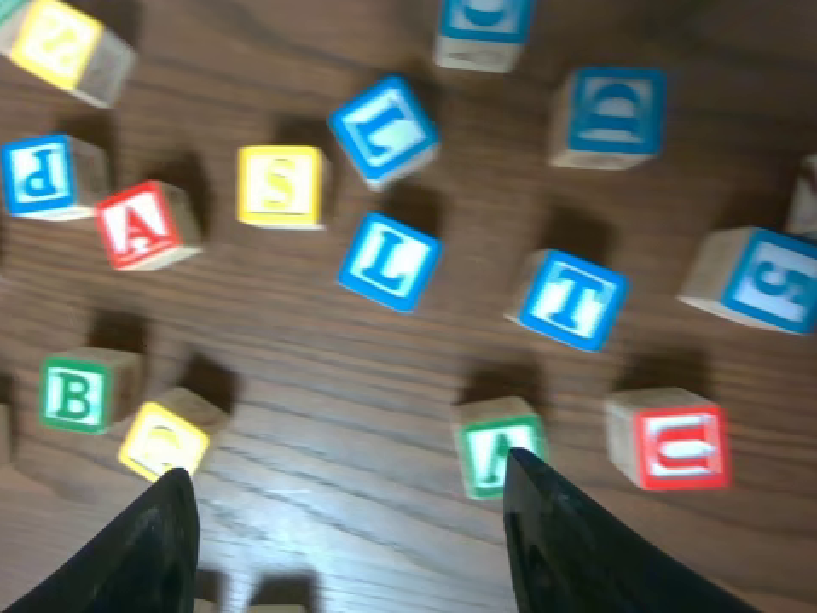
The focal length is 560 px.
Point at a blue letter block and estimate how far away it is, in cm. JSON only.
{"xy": [386, 134], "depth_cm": 20.6}
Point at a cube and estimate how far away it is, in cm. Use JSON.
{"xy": [761, 277], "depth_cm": 19.1}
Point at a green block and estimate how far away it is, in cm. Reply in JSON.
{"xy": [488, 439], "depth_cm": 20.7}
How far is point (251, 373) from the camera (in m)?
0.250
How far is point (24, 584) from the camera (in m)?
0.272
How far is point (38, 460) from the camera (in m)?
0.267
